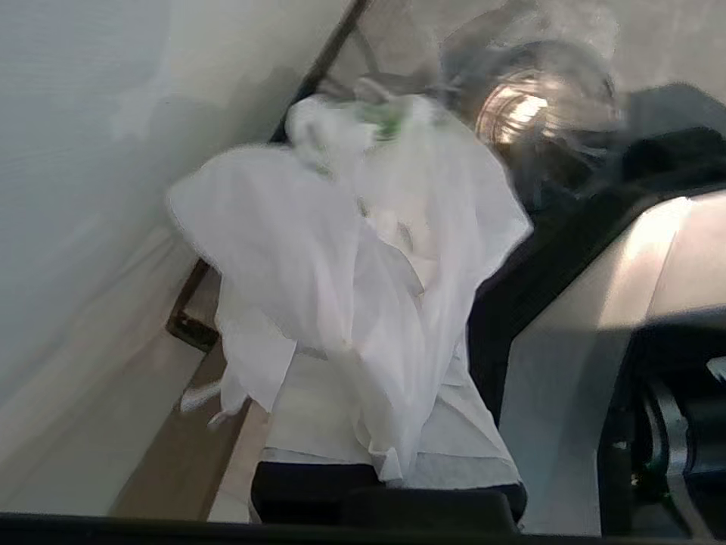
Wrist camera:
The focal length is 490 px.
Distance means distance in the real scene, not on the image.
Please estimate how far point <561, 88> lies from point <474, 112>. approximately 8.8 centimeters
i need the depth for point <433, 82> approximately 58.4 centimeters
the depth at point <204, 364>? approximately 65.1 centimeters
Could you estimate how far point <177, 496> is from the camera? approximately 48.8 centimeters
Estimate depth: point <561, 88>. approximately 52.8 centimeters
Less than 130 centimeters from the camera: is that where point <170, 459> is? (yes/no) yes
In this image, is point <516, 51> over 20 centimeters away from the camera? (yes/no) yes
